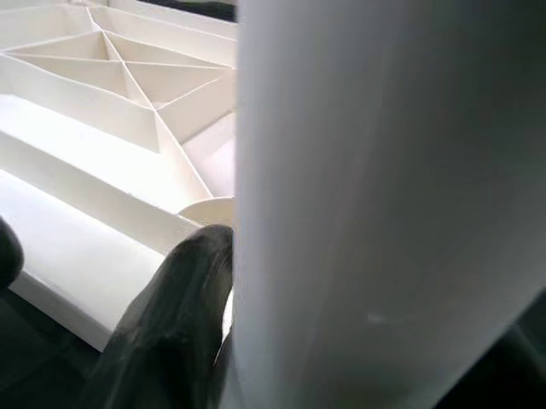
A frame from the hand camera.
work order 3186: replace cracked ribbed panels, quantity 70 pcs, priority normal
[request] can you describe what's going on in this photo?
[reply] a big, smooth grey-white surface fills much of the view up close, with a black gripper finger beside it. behind them on the left is a white piece with raised ribs and triangular pockets, and the lower corners are dark.
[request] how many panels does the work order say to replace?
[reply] 70 pcs
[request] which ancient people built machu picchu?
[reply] the inca built machu picchu in the 15th century.
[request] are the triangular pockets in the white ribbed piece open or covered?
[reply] open, facing the camera
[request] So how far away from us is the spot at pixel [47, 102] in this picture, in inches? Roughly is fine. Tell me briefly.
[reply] Roughly 9 inches.
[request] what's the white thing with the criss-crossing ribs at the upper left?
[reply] it looks like a white molded part, probably plastic, with thin ribs that form triangular pockets.
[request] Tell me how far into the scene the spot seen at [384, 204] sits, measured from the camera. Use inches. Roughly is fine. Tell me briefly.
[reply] 2 inches or so.
